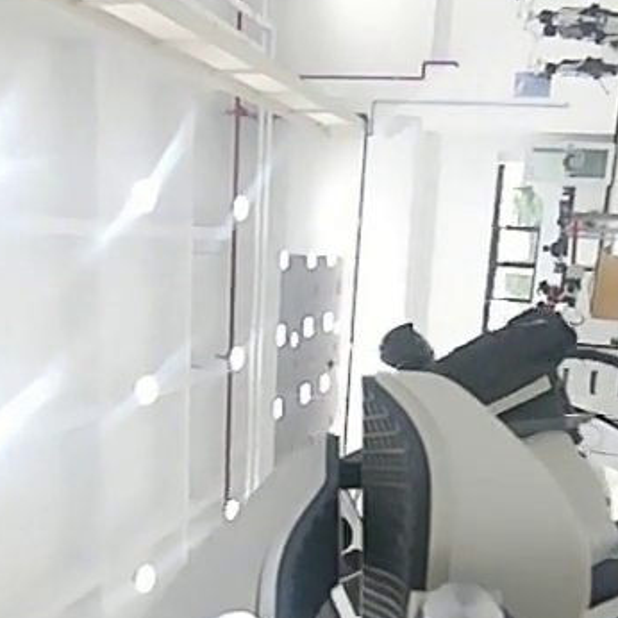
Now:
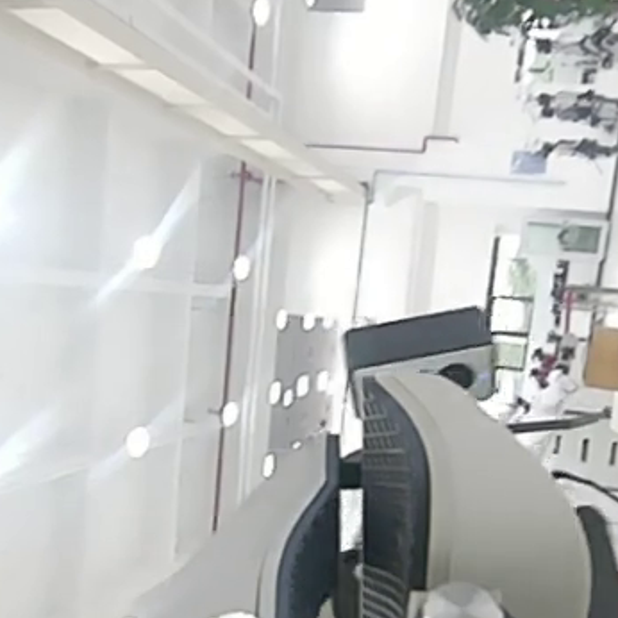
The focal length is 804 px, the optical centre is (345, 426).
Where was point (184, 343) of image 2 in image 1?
[188, 288]
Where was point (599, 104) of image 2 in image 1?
[603, 19]
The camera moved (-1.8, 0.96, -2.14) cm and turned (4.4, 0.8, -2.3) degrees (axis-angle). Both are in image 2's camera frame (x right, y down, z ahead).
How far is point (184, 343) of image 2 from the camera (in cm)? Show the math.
Match in image 1: (188, 288)
Lens distortion: small
Corrected for the turn = (188, 288) rotated by (-4.4, -0.8, 2.3) degrees = (182, 344)
Shift in x = 182 - 184 = -2 px, too small to triangulate
Depth: about 700.2 cm
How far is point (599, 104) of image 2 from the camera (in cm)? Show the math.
Match in image 1: (603, 19)
Lens distortion: small
Corrected for the turn = (603, 19) rotated by (-4.4, -0.8, 2.3) degrees = (596, 105)
Shift in x = 596 - 599 = -3 px, too small to triangulate
Depth: about 657.9 cm
